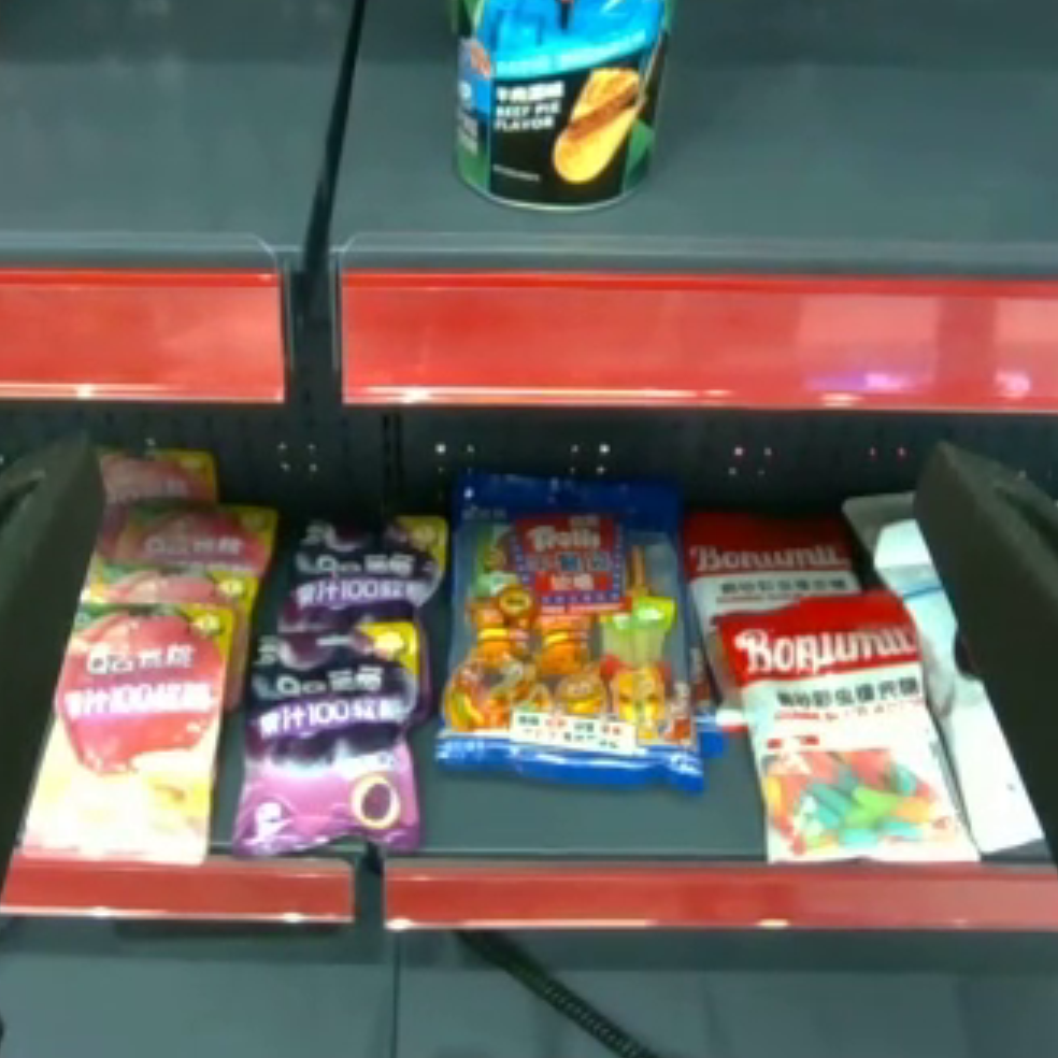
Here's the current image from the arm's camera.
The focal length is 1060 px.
(1) Quick check: width of the candy packets in centimetres? Roughly is fine. Digits only.
Solution: 15
(2) i need the depth for the candy packets
[centimetres] Roughly is fine. Digits only.
Solution: 67
